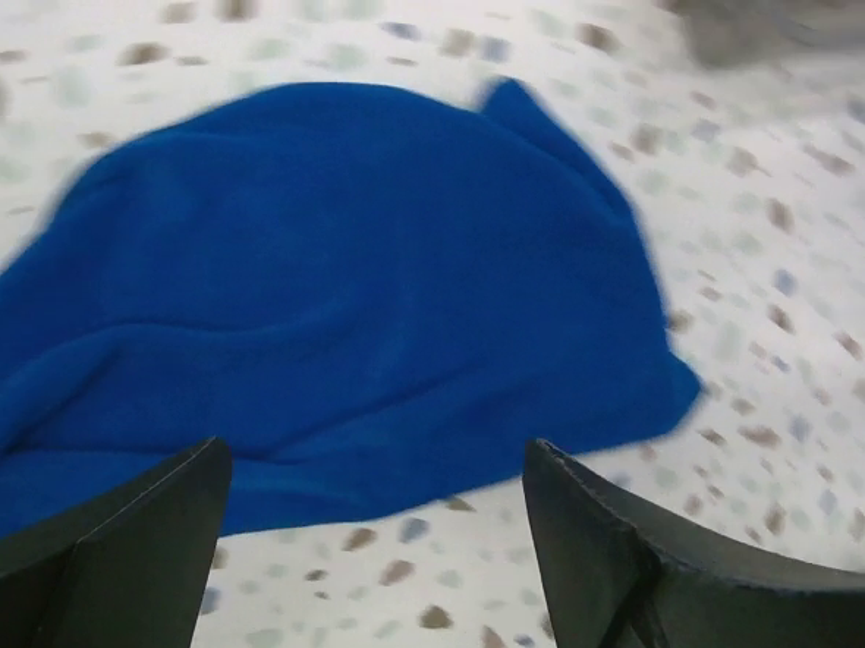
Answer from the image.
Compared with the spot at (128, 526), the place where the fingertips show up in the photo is higher.
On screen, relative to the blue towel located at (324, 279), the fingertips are lower.
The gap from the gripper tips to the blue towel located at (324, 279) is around 7.4 in.
